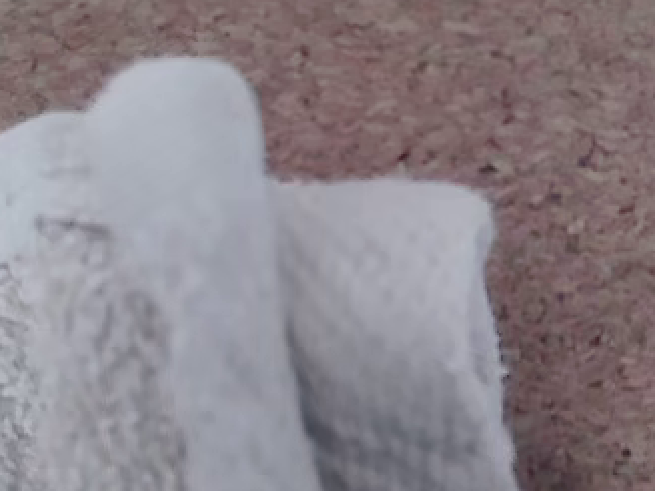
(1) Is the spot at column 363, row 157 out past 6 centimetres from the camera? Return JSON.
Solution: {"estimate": true}
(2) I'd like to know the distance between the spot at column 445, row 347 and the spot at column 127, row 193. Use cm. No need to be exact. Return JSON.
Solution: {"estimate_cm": 3}
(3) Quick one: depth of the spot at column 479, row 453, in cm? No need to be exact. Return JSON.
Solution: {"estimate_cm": 9}
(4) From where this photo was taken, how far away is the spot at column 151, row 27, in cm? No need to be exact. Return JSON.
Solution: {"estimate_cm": 10}
